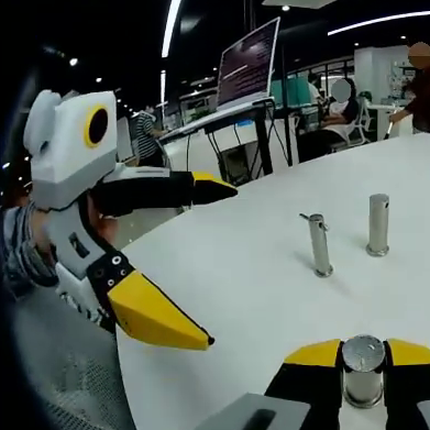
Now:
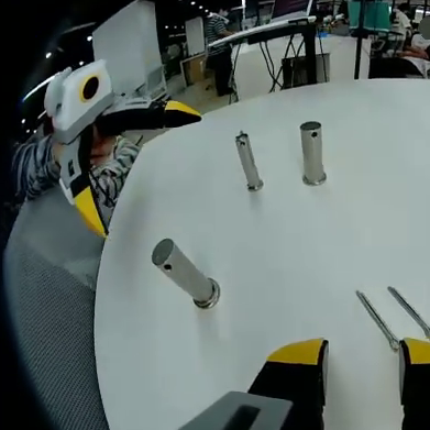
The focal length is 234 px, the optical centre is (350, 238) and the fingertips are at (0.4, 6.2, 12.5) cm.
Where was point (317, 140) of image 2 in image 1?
[386, 210]
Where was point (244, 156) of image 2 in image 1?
[317, 239]
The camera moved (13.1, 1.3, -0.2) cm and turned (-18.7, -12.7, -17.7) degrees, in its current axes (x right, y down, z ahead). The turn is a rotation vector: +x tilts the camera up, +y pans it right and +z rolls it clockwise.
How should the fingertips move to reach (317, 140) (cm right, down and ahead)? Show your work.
In image 1: (386, 210)
Lens distortion: small
Without the rotation = (386, 210) rotated by (18.7, 12.7, 17.7) degrees = (469, 146)
Disparity in x = 469 - 317 = 152 px
Pixels from centre = 469 - 350 = 119 px
Depth = (focal length × move right - pixels from centre × move ahead) / disparity = (234 × 13.1 - 119 × (-0.2)) / 152 = (3065.4 - (-23.8)) / 152 = 3089.2 / 152 = 20.3 cm
Right of the camera ≈ -3.1 cm
Down from the camera ≈ -9.2 cm
Offset = (right, down, depth) - fingertips = (-3.1, -9.2, 20.3) - (0.4, 6.2, 12.5) = (-3.5, -15.4, 7.8) cm
Is that point where the fingertips would close? no
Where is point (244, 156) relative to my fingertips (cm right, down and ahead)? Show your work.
In image 1: (317, 239)
Lens distortion: too large to triangulate
Depth ≈ 19.7 cm
Right of the camera ≈ -10.1 cm
Down from the camera ≈ -7.8 cm
Offset = (right, down, depth) - fingertips = (-10.1, -7.8, 19.7) - (0.4, 6.2, 12.5) = (-10.5, -14.0, 7.2) cm
Is that point where the fingertips would close? no
